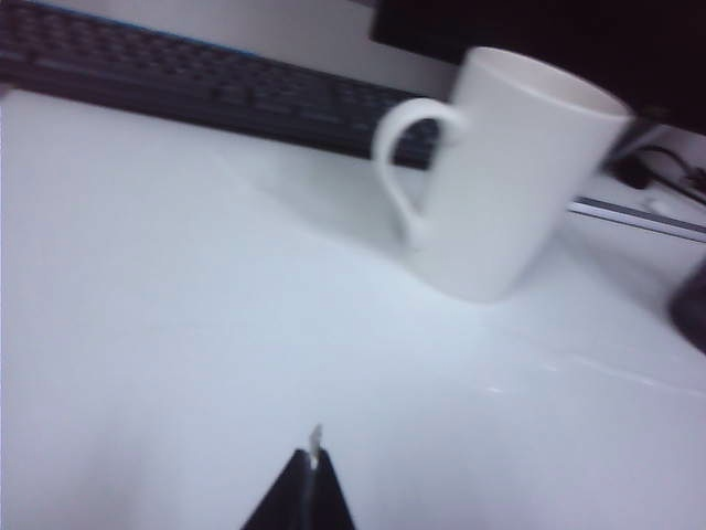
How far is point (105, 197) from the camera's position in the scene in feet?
0.897

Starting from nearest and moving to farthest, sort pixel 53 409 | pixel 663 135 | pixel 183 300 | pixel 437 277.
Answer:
pixel 53 409
pixel 183 300
pixel 437 277
pixel 663 135

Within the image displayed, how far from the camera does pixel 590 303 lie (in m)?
0.341

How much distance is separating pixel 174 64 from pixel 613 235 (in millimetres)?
391

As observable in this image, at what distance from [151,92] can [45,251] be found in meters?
0.163

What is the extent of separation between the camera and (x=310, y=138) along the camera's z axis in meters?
0.388

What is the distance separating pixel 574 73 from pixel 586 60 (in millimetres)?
13

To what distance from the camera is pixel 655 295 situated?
377 millimetres

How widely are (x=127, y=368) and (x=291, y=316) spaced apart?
7.7 cm

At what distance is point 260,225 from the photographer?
297 millimetres

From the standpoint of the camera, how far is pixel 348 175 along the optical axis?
1.250ft

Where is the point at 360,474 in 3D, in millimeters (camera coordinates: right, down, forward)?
(-1, 79, 191)

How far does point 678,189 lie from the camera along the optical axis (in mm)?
576

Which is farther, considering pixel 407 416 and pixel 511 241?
pixel 511 241

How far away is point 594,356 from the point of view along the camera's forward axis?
0.966 feet

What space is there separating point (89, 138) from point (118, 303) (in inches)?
5.82

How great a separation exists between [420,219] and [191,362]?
14.9 centimetres

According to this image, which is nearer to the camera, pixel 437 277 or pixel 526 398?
pixel 526 398

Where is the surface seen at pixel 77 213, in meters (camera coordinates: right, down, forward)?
(-0.145, -0.027, 0.256)

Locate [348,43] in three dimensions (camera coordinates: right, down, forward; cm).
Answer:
(-1.5, -22.6, 51.1)

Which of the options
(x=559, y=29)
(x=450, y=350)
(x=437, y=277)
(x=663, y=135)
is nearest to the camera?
(x=450, y=350)

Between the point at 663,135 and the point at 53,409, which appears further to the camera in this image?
the point at 663,135

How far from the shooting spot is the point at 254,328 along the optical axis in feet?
0.760
